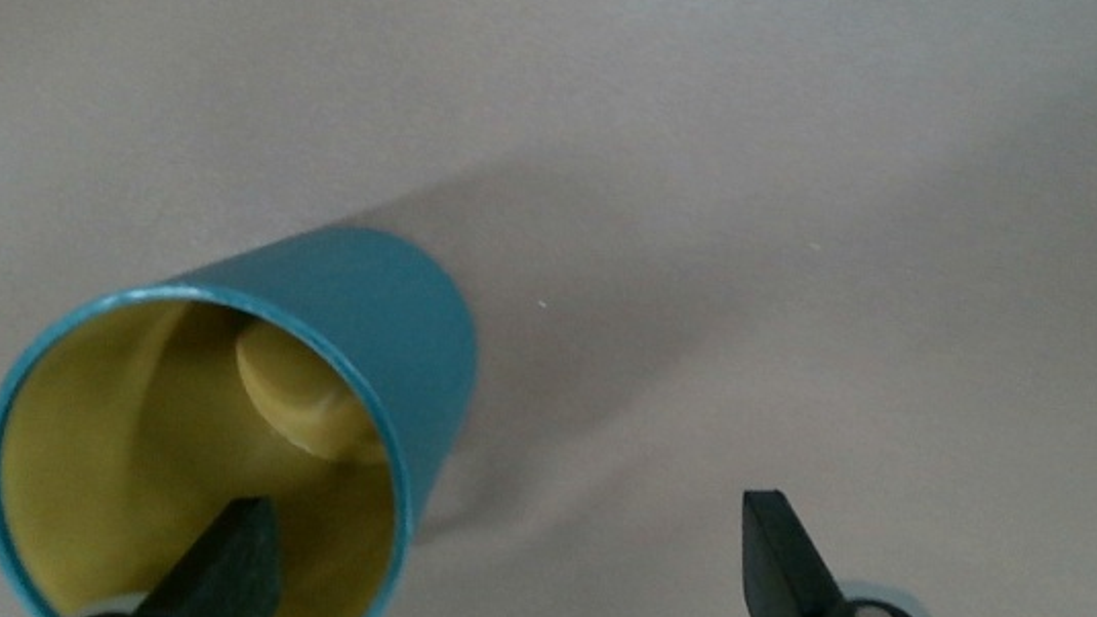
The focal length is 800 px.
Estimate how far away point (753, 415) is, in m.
0.232
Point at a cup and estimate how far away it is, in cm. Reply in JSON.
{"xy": [300, 369], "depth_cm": 22.4}
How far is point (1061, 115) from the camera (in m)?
0.217
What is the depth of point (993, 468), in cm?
22.9
